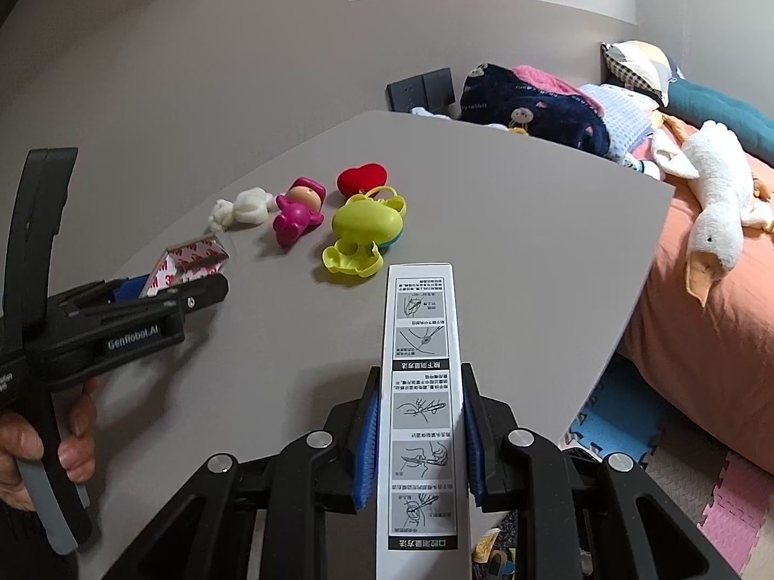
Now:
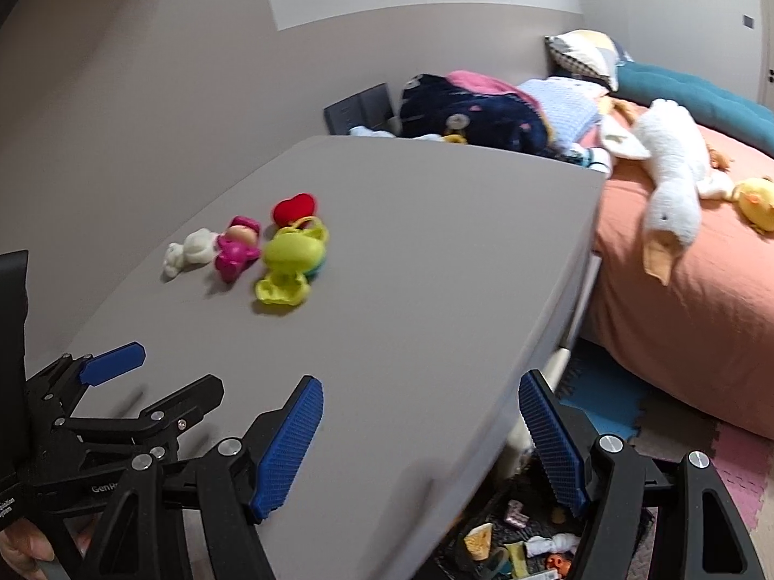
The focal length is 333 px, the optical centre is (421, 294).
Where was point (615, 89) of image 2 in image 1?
[665, 105]
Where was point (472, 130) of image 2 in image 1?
[536, 126]
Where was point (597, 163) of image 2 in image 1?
[649, 176]
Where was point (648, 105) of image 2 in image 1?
[698, 125]
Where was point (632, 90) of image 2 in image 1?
[682, 108]
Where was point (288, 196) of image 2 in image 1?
[355, 165]
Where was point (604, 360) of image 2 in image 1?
[629, 374]
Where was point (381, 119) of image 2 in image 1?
[442, 103]
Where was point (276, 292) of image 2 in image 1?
[343, 262]
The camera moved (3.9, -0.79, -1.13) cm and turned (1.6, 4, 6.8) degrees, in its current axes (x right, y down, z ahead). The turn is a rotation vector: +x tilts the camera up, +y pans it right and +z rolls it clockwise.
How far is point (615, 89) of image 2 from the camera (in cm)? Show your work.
In image 1: (665, 105)
Lens distortion: too large to triangulate
Depth ~ 122.9 cm
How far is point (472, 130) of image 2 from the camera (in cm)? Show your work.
In image 1: (536, 126)
Lens distortion: too large to triangulate
Depth ~ 52.9 cm
